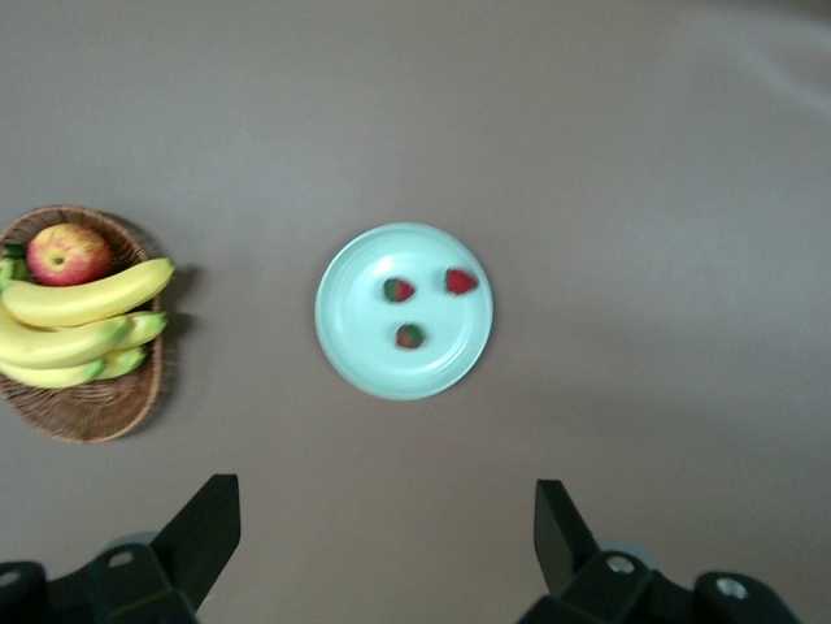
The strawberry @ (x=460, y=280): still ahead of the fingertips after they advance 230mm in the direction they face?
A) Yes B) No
A) Yes
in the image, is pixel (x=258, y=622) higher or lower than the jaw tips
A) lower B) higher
A) lower
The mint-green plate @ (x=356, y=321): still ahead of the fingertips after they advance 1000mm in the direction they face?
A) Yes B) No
B) No
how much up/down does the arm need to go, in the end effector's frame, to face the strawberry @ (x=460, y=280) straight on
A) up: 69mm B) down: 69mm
A) up: 69mm
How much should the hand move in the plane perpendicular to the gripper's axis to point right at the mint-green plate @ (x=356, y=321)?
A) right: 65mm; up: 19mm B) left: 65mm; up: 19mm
B) left: 65mm; up: 19mm
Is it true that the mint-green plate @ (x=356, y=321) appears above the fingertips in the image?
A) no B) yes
B) yes
